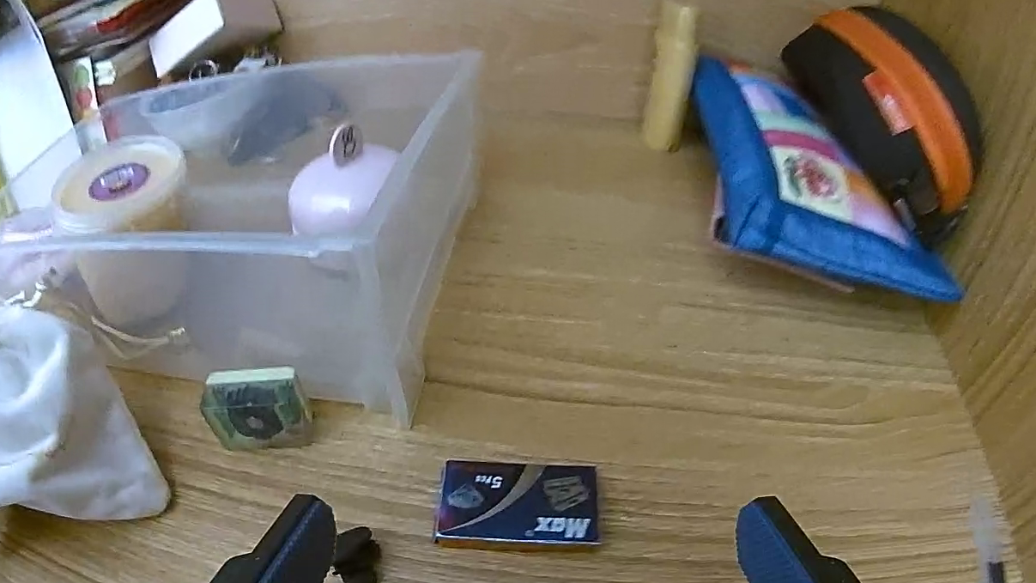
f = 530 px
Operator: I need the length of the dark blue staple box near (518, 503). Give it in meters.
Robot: approximately 0.048 m
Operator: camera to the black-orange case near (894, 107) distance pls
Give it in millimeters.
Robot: approximately 174 mm
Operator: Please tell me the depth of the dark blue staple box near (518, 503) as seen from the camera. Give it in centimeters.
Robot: approximately 15.3 cm
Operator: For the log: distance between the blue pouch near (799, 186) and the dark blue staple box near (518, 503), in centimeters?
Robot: approximately 16.8 cm
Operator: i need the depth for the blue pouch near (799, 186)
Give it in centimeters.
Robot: approximately 19.3 cm
